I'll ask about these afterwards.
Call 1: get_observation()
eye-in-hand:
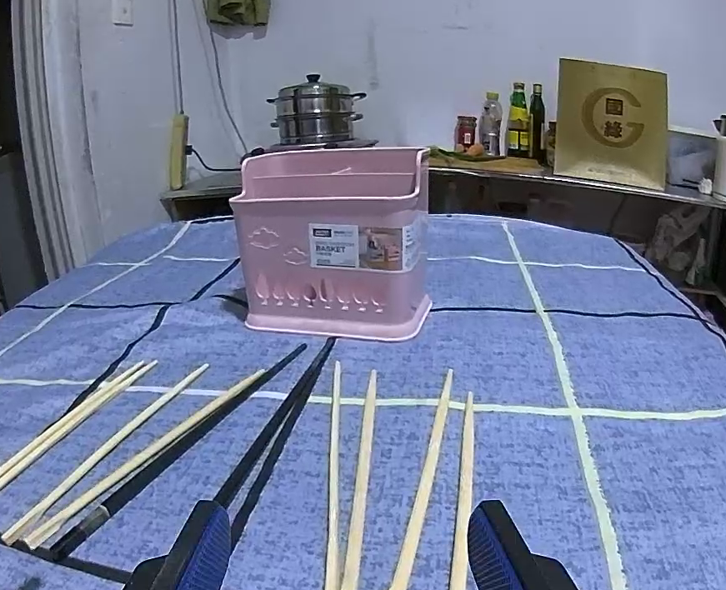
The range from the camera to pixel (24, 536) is 19.7 centimetres.
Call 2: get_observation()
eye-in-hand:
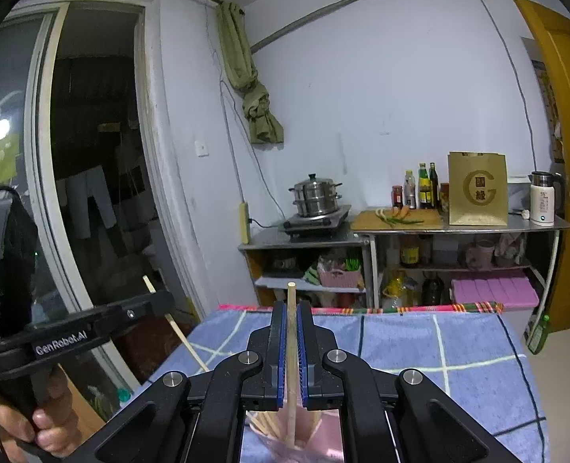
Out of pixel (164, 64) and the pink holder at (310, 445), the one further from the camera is pixel (164, 64).
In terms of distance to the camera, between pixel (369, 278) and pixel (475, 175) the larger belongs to pixel (369, 278).
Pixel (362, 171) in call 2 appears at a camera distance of 143.4 centimetres.
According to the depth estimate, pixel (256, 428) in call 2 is 20.8 centimetres from the camera.
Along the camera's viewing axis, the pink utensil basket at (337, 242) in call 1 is 37.8 centimetres out.
